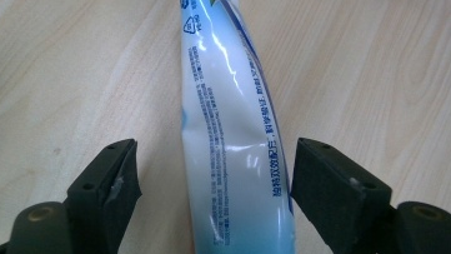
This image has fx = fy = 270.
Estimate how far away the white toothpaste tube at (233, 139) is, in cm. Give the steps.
Actual size ≈ 4.1 cm
Edge pixels: (184, 145), (278, 134)
Size in the image = sqrt((278 - 184)^2 + (145 - 134)^2) = 95 px
Distance = focal length * actual size / size in the image = 270 * 4.1 / 95 = 11.7 cm
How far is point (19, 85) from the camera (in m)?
0.132
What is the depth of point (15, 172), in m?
0.127
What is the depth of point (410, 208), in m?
0.066
